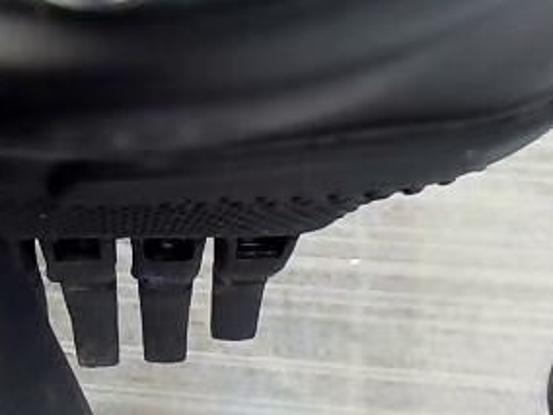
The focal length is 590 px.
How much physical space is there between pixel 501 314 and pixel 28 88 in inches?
27.62

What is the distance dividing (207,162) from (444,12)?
1.16 inches

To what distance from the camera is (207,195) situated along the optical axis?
0.09 meters

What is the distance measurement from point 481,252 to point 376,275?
11.3cm

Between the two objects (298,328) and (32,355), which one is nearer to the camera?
(32,355)

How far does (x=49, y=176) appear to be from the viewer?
0.232 feet

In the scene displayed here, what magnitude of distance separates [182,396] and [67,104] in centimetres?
63.4

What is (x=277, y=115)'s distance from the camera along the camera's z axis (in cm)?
7.2

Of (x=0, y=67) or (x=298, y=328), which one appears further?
(x=298, y=328)

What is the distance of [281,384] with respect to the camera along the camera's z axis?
65.9 cm

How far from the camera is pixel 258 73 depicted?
0.222 ft

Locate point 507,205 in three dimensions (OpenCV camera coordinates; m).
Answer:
(0.244, 0.004, 0.727)

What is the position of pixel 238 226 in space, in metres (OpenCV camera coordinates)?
(-0.006, 0.003, 0.096)

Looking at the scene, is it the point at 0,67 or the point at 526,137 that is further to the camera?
the point at 526,137

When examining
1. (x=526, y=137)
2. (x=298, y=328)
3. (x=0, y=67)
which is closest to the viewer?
(x=0, y=67)

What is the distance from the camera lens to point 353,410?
65.7 cm

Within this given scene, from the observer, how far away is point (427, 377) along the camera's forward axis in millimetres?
672

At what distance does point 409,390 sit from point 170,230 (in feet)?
2.06

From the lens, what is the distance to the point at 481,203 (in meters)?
0.72

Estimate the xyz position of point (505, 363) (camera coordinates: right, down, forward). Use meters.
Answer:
(0.239, 0.170, 0.683)

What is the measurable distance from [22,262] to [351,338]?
2.063ft

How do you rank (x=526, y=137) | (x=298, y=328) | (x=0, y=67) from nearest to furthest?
(x=0, y=67) < (x=526, y=137) < (x=298, y=328)

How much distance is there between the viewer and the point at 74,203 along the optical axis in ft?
0.26
